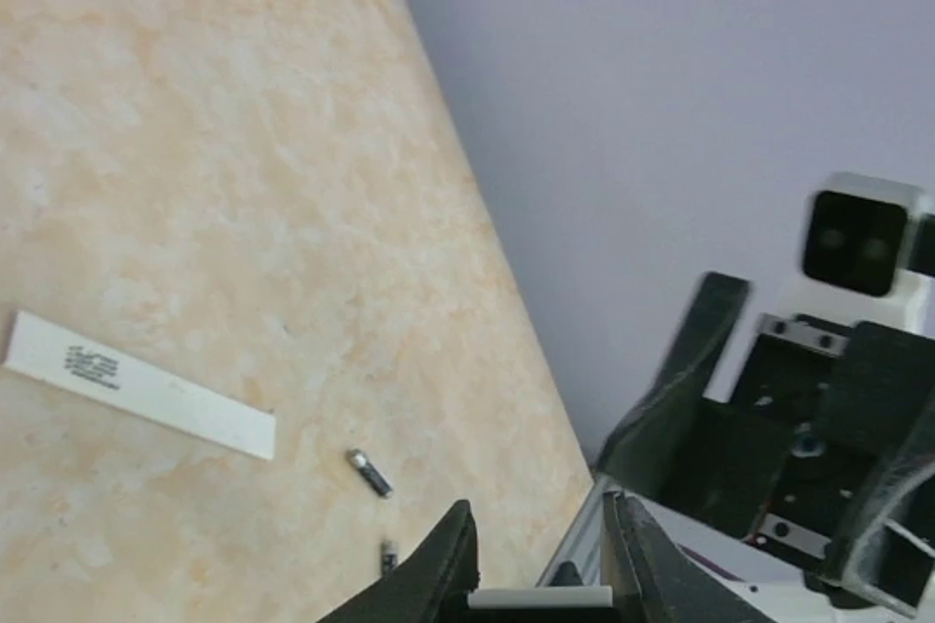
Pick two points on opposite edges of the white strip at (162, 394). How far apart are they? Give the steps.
Actual size: about 14.6 cm
Endpoints: (11, 338), (274, 435)
Size in pixels = sqrt((274 - 11)^2 + (435 - 338)^2) = 280 px
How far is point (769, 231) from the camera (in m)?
0.787
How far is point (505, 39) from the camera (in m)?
0.796
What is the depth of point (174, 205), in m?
0.425
